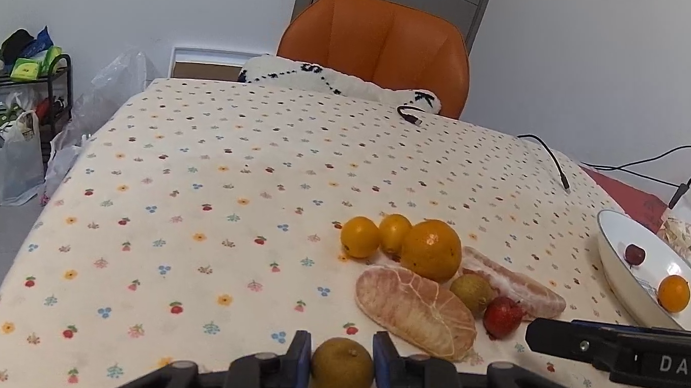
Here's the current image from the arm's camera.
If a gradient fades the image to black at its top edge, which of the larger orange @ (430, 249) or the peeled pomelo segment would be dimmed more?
The larger orange
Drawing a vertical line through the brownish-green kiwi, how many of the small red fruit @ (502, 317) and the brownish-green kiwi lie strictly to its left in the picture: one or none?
None
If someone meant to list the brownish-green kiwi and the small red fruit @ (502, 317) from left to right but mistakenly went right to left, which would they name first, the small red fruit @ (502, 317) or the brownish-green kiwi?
The small red fruit
